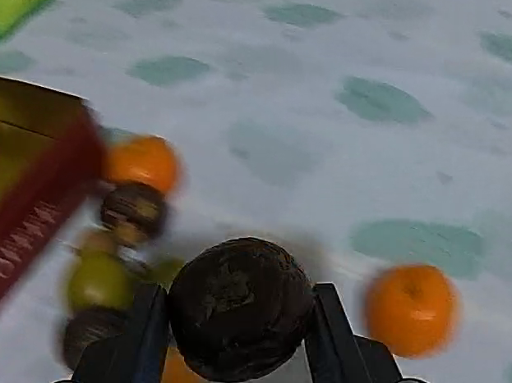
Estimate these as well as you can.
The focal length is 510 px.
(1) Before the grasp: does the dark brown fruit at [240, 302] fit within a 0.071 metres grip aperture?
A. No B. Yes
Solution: B. Yes
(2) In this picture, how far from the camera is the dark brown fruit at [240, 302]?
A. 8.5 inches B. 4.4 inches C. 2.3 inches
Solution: B. 4.4 inches
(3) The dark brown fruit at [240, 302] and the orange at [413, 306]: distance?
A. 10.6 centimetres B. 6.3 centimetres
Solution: A. 10.6 centimetres
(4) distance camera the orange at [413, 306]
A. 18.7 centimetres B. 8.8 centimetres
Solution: A. 18.7 centimetres
